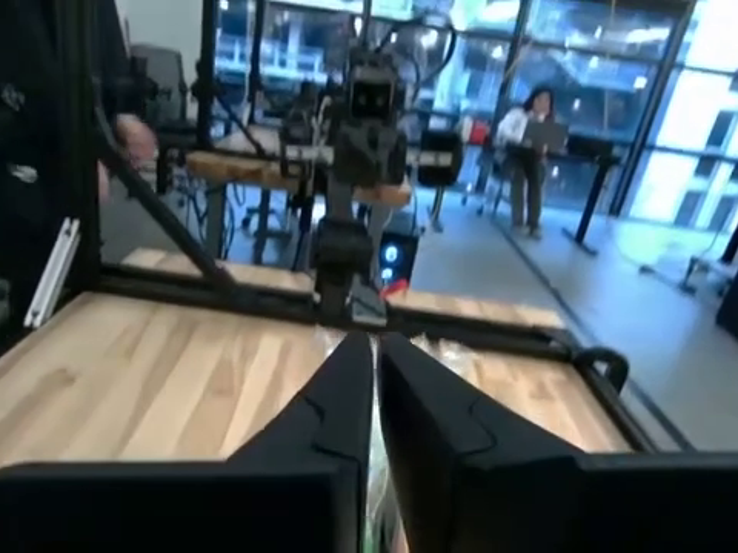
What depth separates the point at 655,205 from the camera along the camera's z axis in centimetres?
441.3

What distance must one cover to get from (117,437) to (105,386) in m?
0.084

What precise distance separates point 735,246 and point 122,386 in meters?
4.387

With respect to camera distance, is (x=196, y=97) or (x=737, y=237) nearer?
(x=196, y=97)

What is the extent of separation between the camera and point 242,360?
0.609 meters

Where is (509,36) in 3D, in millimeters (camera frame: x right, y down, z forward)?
(1095, -1885, 3979)

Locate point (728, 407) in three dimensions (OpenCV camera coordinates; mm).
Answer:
(1486, 547, 2172)

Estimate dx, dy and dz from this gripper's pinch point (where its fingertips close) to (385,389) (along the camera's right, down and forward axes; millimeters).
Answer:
(0, 4, -13)

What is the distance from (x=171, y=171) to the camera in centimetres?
176.0

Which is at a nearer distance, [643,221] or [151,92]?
[151,92]

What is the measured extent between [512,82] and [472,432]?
4485mm

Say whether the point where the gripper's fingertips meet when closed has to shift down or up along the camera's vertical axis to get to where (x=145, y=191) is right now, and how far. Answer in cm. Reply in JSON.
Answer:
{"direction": "up", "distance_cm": 13.2}

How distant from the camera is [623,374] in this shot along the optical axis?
714 millimetres

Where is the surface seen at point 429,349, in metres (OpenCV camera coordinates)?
(0.083, 0.102, 0.710)

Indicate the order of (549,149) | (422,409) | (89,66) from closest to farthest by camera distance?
(422,409), (89,66), (549,149)

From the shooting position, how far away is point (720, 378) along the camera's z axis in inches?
94.84

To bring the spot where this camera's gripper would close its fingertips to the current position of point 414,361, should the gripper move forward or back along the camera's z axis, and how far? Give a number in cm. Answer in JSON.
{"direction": "back", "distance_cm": 2.1}

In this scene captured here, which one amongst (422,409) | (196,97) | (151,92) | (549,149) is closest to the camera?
(422,409)

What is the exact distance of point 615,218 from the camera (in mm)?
4542

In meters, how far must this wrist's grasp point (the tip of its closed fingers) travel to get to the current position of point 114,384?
0.509

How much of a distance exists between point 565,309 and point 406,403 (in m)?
2.958

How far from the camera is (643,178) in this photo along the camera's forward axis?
14.275 ft

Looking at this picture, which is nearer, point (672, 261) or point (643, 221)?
point (672, 261)

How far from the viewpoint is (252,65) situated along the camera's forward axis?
327.4 centimetres

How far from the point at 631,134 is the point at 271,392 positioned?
4.463 metres

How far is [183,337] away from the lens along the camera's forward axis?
632 millimetres

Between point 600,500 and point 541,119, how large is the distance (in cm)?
399.2
